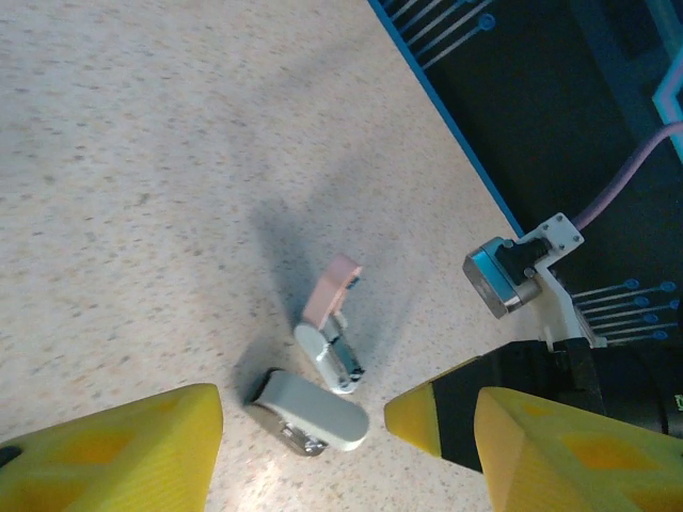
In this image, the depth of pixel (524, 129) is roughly 0.547 m.
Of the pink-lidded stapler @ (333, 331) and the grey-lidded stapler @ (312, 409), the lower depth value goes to the grey-lidded stapler.
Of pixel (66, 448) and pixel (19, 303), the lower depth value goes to pixel (66, 448).
